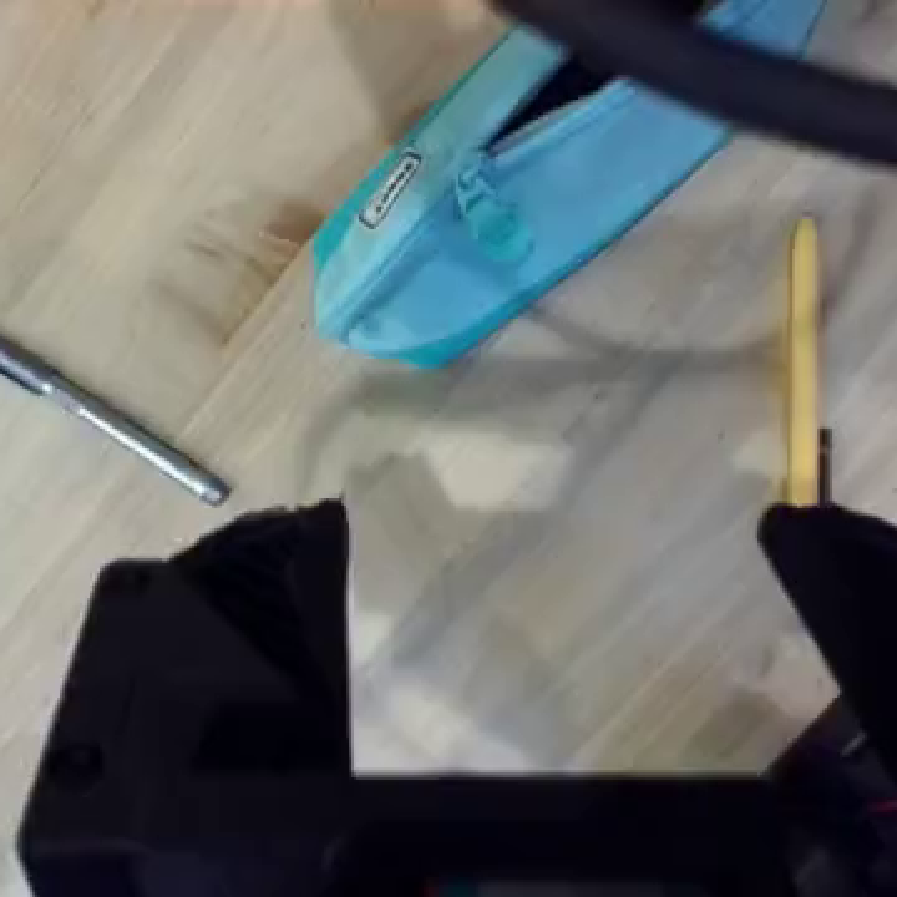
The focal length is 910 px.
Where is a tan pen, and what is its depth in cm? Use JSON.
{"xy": [801, 350], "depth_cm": 35.7}
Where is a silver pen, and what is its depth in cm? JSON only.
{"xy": [100, 417], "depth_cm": 41.3}
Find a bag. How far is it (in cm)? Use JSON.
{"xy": [531, 185], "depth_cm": 30.5}
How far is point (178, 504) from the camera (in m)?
0.411
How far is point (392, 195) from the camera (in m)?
0.343
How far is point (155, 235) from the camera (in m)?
0.410
